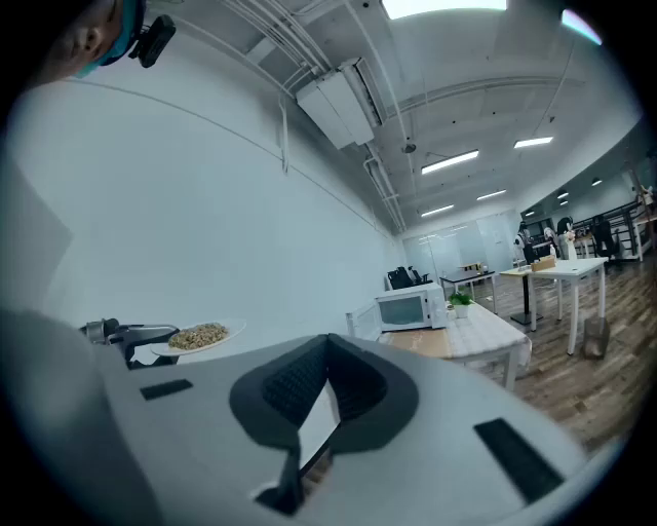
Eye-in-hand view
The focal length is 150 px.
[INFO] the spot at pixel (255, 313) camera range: 626 mm.
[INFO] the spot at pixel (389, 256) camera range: 3849 mm.
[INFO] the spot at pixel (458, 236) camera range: 4715 mm.
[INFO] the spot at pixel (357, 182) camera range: 2993 mm.
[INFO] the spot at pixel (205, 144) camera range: 545 mm.
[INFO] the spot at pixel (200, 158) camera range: 524 mm.
